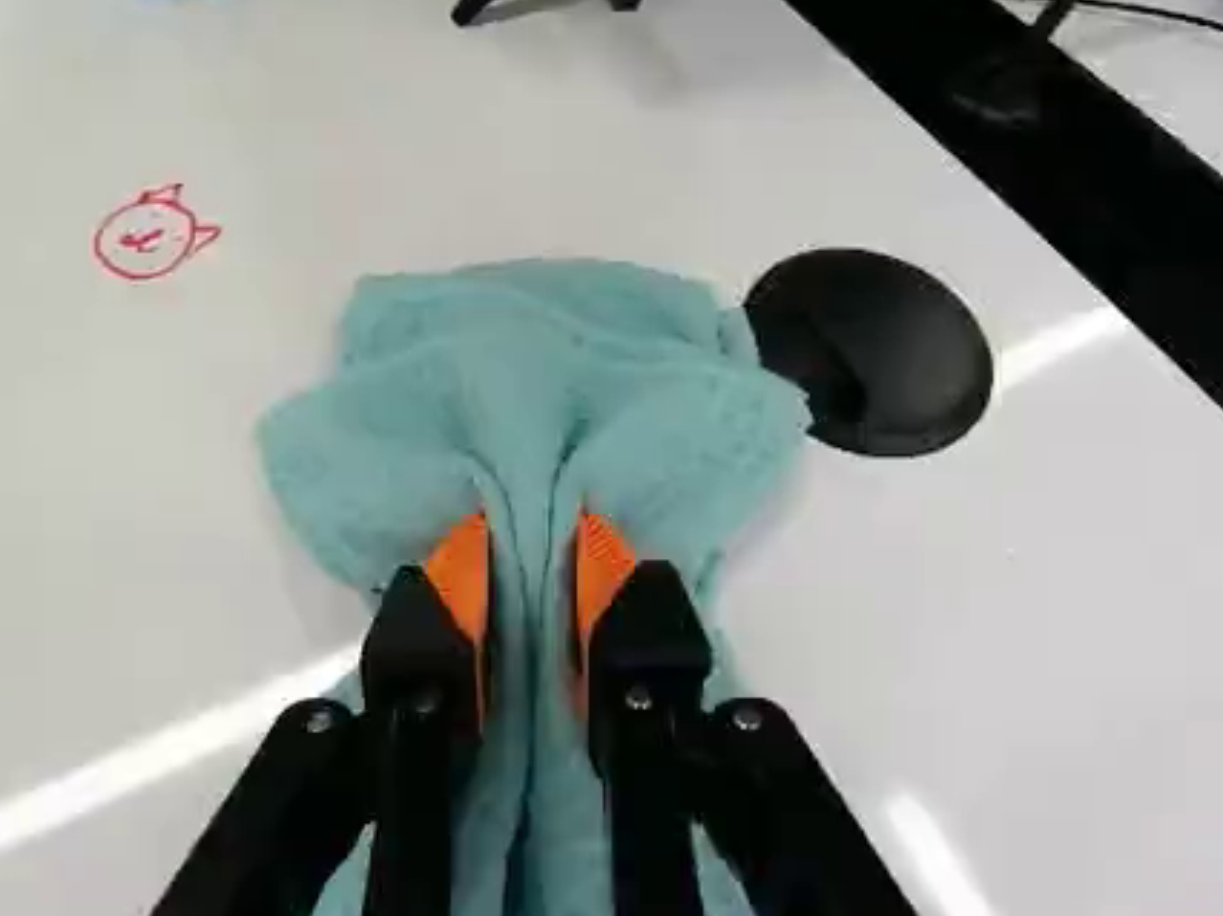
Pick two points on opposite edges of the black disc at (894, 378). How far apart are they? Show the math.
True span ≈ 9.0 cm
Opposite edges: (809, 249), (942, 450)
Apparent span = sqrt((942 - 809)^2 + (450 - 249)^2) = 241 px
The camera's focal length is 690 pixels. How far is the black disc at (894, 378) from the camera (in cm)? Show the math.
Depth = focal length * true span / apparent span = 690 * 9.0 / 241 = 25.8 cm
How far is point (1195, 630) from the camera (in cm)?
20.4
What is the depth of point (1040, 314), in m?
0.257
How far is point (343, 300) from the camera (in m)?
0.263
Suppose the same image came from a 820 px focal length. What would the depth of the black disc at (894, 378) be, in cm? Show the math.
Depth = focal length * true span / apparent span = 820 * 9.0 / 241 = 30.6 cm
